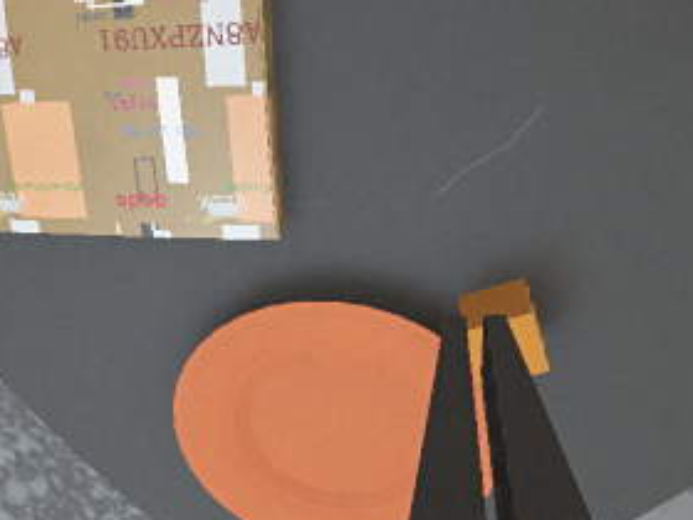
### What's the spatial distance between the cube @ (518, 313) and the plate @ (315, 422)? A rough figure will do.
11 cm.

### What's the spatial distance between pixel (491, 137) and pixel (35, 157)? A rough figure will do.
17 cm.

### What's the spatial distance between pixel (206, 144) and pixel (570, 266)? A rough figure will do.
14 cm.

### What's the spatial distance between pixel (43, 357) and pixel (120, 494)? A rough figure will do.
9 cm.

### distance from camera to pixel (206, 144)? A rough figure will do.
25 cm.

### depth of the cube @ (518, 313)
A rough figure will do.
25 cm.

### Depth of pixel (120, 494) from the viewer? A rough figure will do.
36 cm.

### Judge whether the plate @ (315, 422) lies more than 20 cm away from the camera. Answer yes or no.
Yes.

